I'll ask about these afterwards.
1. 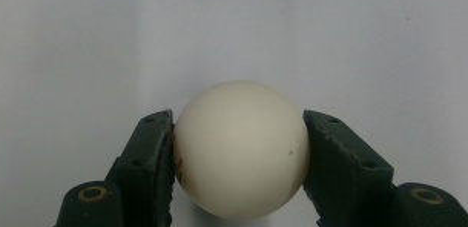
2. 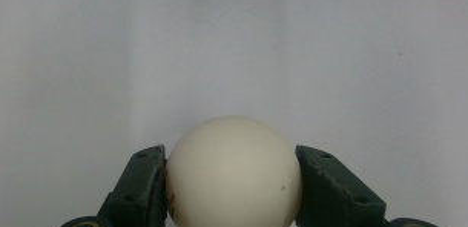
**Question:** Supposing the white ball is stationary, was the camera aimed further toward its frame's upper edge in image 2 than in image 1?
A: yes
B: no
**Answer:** A

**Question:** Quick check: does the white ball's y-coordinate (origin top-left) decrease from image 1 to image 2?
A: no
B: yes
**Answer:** A

